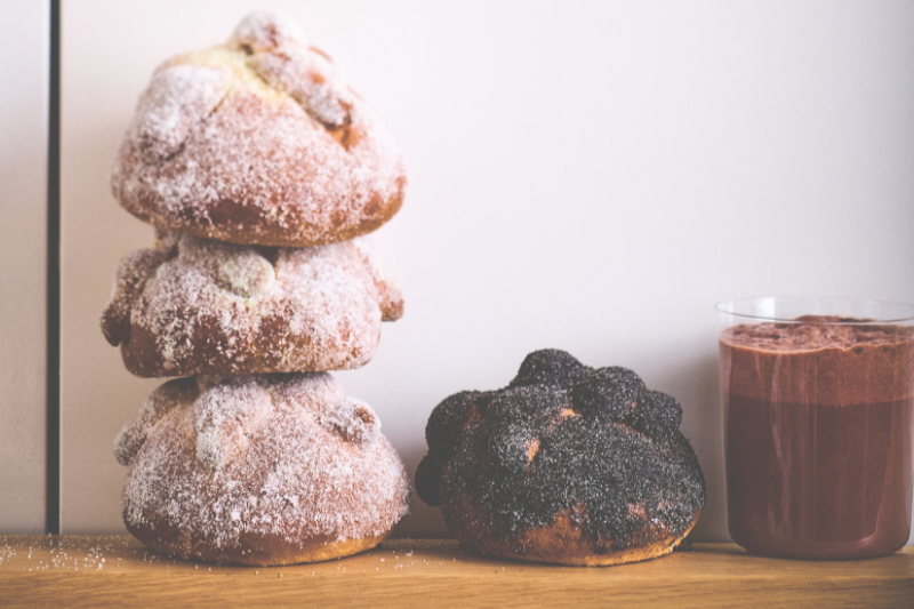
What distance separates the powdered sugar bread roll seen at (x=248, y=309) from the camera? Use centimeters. 46 centimeters
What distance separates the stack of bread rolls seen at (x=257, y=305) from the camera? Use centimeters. 46 centimeters
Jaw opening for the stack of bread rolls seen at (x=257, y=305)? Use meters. 0.11 meters
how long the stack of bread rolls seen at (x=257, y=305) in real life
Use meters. 0.21 meters
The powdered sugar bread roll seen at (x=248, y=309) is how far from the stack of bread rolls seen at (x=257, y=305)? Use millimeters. 4 millimeters
